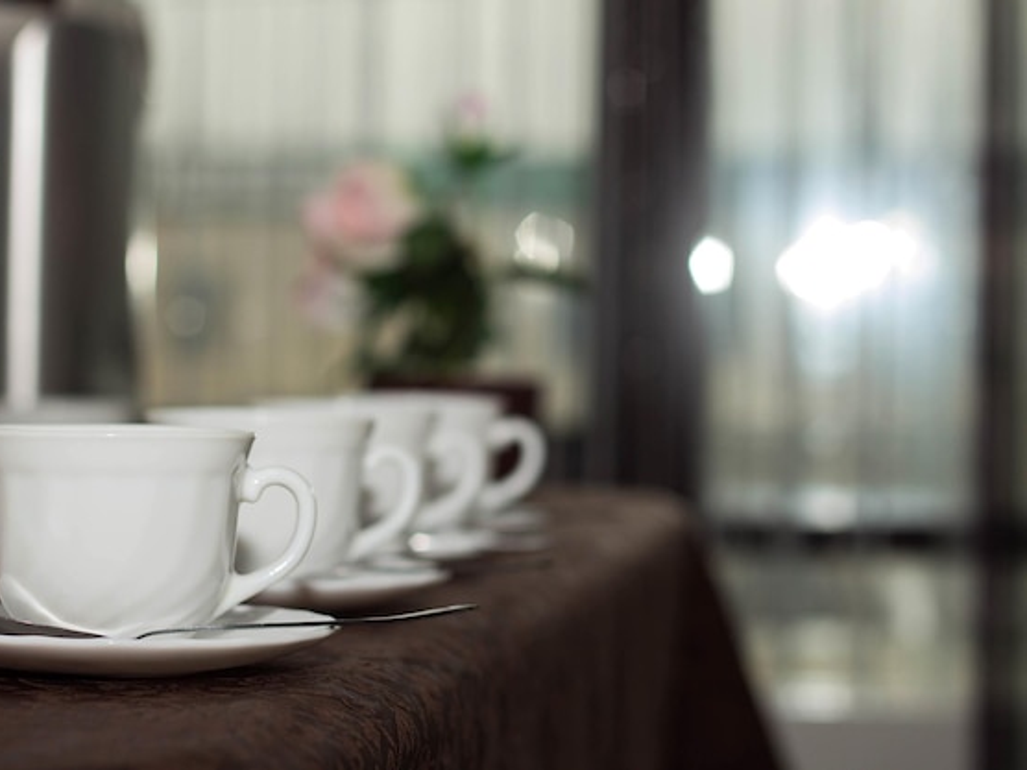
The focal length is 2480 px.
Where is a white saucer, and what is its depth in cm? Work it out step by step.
Pixel: (355, 586)
Opposite edges: (261, 599), (447, 573)
Span in pixels = √((447 − 261)² + (599 − 573)²) = 188 px
Physical span ≈ 6.8 cm
Distance = focal length × physical span / span in pixels = 2480 × 6.8 / 188 = 89.7 cm
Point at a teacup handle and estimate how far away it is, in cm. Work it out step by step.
Pixel: (298, 538)
Opposite edges: (222, 613), (289, 469)
Span in pixels = √((289 − 222)² + (613 − 469)²) = 159 px
Physical span ≈ 5.3 cm
Distance = focal length × physical span / span in pixels = 2480 × 5.3 / 159 = 82.7 cm
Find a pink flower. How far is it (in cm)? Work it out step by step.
Pixel: (362, 215)
Opposite edges: (326, 250), (401, 174)
Span in pixels = √((401 − 326)² + (250 − 174)²) = 107 px
Physical span ≈ 8.1 cm
Distance = focal length × physical span / span in pixels = 2480 × 8.1 / 107 = 187.7 cm
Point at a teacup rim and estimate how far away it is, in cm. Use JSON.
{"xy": [104, 431], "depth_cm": 77.0}
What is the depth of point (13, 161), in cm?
127.3
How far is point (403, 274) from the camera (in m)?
2.04
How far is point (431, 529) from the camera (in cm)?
118.9
